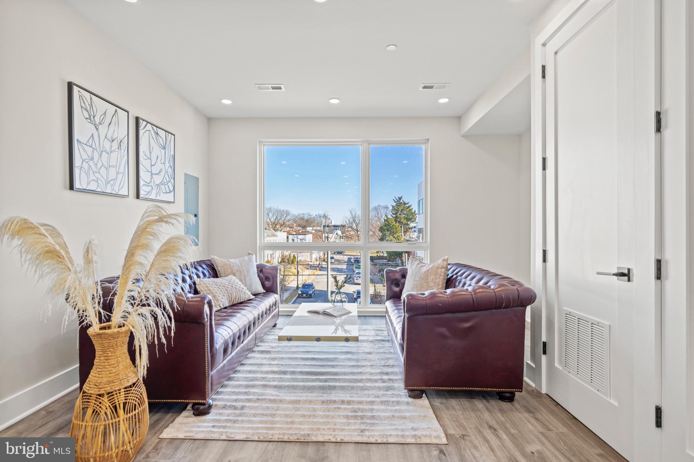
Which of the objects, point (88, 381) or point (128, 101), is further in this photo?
point (128, 101)

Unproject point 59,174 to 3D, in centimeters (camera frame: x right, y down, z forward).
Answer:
(-199, -39, 227)

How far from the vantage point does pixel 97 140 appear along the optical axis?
2570 mm

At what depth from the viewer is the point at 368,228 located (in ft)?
15.4

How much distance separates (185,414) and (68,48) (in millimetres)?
2635

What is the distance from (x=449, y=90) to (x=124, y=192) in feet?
11.3

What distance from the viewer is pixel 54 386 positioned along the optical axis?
223 centimetres

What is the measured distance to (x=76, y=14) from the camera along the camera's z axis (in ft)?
7.84

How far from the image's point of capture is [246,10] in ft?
7.74

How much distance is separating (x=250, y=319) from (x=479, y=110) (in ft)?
11.1

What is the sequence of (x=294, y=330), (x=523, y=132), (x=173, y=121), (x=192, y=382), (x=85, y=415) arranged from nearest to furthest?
(x=85, y=415) → (x=192, y=382) → (x=294, y=330) → (x=173, y=121) → (x=523, y=132)

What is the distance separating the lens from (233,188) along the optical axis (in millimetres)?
4656

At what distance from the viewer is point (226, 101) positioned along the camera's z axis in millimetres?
4008

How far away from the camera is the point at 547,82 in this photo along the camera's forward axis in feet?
7.66

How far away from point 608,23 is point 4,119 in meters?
3.44

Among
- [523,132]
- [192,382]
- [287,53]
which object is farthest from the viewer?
[523,132]

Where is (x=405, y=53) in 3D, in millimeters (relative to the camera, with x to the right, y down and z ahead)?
(528, -1587, 2943)

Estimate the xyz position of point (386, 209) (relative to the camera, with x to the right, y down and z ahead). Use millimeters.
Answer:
(562, -305, 4703)

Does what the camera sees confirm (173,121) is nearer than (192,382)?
No

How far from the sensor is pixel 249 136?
4645 mm

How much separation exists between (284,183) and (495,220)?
119 inches

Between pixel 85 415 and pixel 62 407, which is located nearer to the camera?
pixel 85 415

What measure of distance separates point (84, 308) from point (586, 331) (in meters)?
2.67
